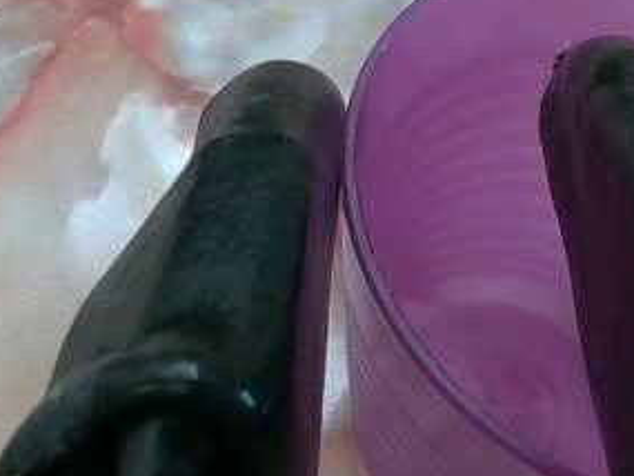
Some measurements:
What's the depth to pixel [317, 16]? I'd estimate 23 cm.
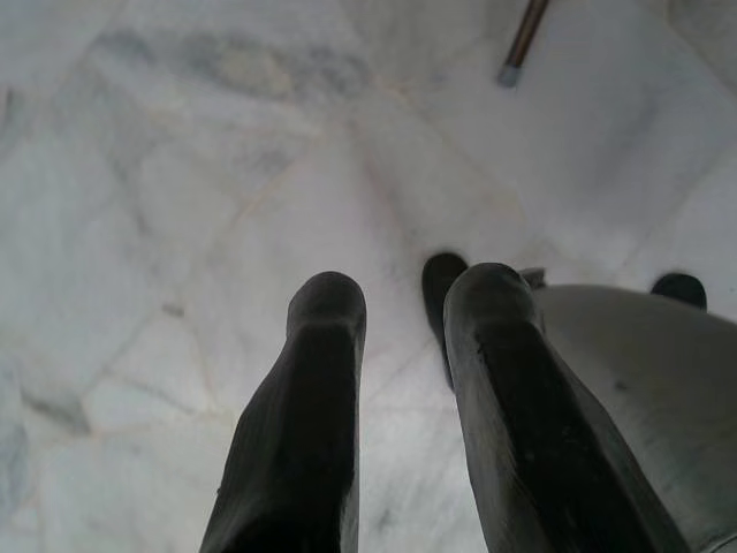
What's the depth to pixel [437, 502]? I'd estimate 62 cm.
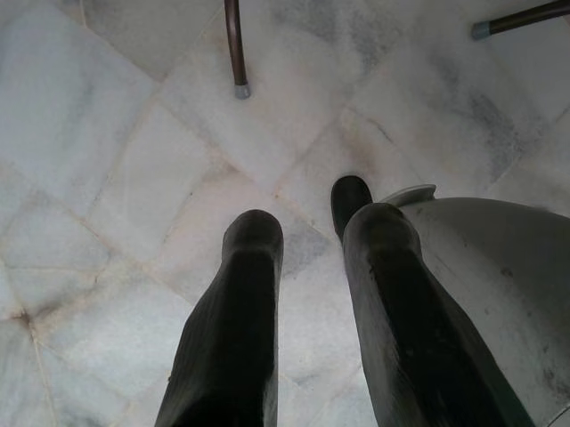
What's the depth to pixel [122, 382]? I'd estimate 65 cm.
